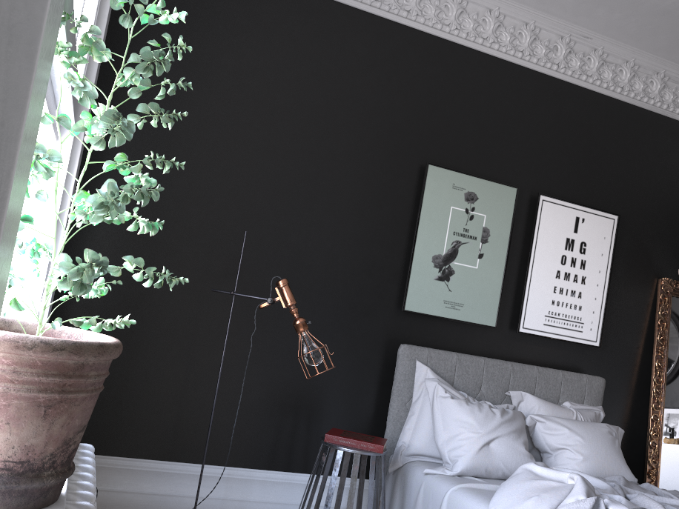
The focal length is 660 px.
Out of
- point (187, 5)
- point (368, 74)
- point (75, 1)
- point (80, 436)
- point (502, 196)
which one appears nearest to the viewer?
point (80, 436)

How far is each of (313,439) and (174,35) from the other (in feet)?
9.10

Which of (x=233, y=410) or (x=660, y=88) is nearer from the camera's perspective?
(x=233, y=410)

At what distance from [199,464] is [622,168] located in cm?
398

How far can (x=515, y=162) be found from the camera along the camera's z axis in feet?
16.5

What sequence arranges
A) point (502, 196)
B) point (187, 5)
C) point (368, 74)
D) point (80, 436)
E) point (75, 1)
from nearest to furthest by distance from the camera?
point (80, 436)
point (75, 1)
point (187, 5)
point (368, 74)
point (502, 196)

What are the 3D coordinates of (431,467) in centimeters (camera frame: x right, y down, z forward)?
(56, 132, 402)

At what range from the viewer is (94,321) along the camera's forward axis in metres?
1.42

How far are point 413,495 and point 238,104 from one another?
2.70m

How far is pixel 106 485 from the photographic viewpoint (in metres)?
3.89

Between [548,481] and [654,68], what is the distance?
3688 millimetres

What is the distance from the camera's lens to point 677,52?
5.29 meters

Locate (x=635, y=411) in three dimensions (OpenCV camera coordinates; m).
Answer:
(2.42, 1.28, 5.38)

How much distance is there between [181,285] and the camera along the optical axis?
4.12m

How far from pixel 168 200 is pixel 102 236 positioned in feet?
1.50

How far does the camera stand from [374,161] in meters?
4.62

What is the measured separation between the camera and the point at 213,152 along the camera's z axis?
422cm

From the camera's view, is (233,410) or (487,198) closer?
(233,410)

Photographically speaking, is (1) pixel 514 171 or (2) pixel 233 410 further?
(1) pixel 514 171

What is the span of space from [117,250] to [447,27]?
2.80 m

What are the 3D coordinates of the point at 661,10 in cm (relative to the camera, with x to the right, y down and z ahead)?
(225, -171, 472)

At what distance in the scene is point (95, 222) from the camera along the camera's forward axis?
1.25 m

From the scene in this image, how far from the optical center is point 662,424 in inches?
208
